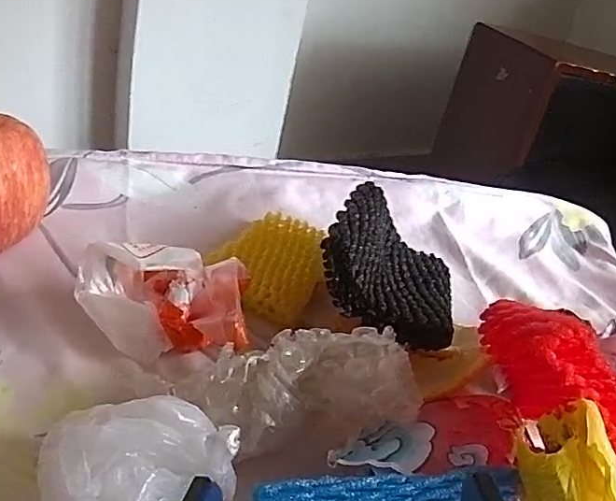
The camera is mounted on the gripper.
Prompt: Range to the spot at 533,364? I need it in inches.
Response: Approximately 7.3 inches

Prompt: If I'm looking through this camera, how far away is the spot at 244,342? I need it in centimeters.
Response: Approximately 23.4 centimeters

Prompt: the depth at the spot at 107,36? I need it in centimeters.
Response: Approximately 83.6 centimeters

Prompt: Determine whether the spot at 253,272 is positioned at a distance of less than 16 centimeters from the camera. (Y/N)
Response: N

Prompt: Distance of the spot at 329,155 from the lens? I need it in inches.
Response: Approximately 55.2 inches

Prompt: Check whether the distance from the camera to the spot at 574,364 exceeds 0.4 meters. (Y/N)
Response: N

